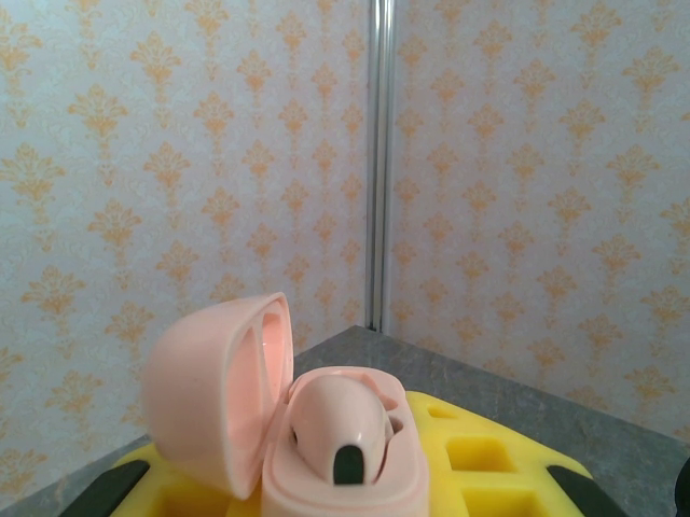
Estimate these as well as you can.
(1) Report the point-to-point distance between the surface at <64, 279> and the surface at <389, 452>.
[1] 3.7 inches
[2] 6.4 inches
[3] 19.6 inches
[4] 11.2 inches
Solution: 3
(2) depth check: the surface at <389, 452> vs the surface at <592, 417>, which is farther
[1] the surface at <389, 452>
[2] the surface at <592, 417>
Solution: 2
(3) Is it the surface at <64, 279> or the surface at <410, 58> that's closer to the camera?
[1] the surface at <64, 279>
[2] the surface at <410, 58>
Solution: 1
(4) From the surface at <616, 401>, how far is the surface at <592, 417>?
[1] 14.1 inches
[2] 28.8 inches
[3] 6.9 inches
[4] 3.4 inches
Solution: 4
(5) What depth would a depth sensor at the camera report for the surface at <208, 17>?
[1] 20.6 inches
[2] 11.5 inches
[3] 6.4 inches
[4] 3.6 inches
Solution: 1
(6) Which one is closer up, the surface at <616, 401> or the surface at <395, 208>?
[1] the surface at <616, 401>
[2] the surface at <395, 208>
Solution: 1
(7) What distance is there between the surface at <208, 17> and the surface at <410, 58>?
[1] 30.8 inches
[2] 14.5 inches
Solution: 2
